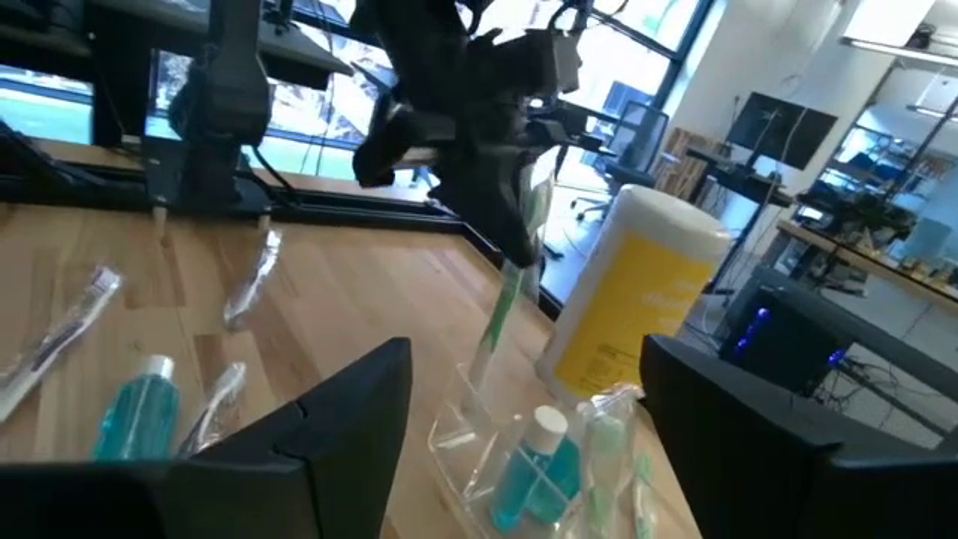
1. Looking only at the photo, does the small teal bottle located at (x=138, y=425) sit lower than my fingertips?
yes
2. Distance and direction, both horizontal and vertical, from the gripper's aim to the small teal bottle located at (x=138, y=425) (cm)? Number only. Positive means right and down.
[-22.0, 13.2]
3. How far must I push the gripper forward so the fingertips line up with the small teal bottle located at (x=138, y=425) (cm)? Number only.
13.7
